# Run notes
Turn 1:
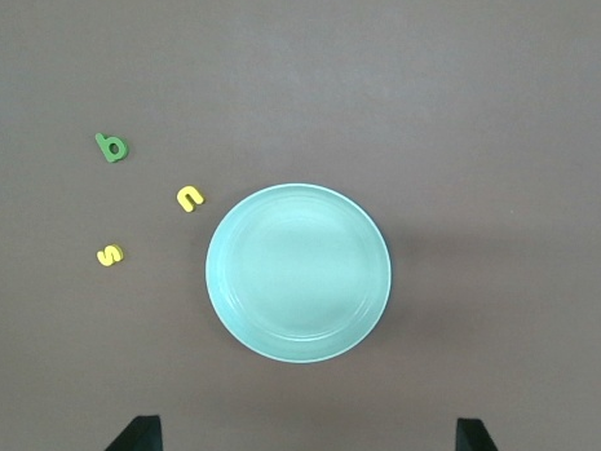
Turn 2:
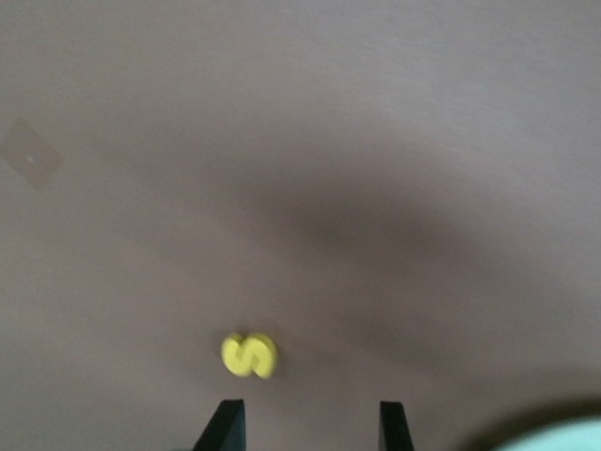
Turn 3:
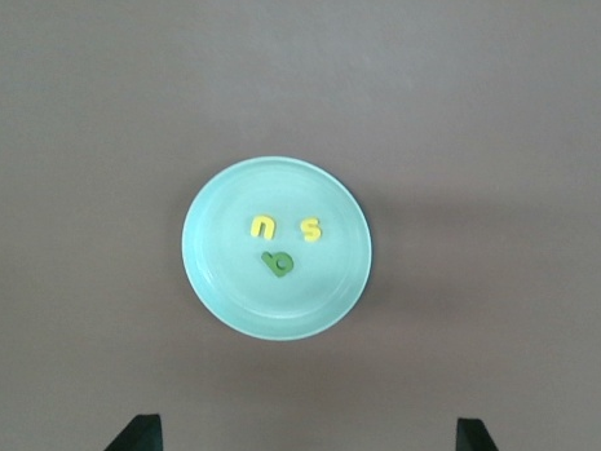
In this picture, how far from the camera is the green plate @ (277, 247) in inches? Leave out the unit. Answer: 21.5
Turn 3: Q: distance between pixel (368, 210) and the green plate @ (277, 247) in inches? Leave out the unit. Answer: 4.2
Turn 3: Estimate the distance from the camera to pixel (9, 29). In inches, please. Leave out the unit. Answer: 21.0
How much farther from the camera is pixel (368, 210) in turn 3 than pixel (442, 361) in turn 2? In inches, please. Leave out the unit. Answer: 11.7
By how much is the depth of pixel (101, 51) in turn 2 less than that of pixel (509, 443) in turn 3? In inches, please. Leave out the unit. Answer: 12.9
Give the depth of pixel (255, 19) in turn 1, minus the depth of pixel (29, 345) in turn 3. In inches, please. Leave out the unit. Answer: -3.3
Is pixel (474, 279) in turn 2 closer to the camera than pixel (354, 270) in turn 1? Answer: Yes
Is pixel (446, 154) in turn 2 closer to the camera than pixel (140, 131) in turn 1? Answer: Yes
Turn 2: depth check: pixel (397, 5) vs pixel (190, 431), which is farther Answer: pixel (190, 431)
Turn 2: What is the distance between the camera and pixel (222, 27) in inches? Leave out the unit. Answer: 9.1
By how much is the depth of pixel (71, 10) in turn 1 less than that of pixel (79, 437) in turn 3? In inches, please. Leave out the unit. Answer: 3.3
